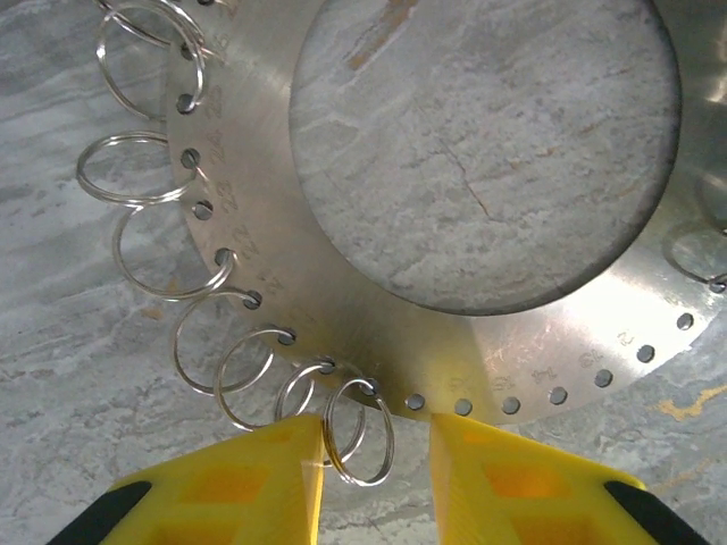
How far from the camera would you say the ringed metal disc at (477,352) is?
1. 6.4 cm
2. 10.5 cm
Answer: 2. 10.5 cm
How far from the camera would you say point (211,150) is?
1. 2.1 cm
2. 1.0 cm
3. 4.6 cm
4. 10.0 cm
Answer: 4. 10.0 cm
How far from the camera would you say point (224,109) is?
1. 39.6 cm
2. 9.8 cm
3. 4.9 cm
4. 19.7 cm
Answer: 2. 9.8 cm
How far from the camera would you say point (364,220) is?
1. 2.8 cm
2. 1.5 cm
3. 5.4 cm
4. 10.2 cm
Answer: 4. 10.2 cm
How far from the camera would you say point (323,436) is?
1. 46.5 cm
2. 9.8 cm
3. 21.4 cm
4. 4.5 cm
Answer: 2. 9.8 cm
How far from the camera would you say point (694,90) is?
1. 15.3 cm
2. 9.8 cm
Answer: 2. 9.8 cm
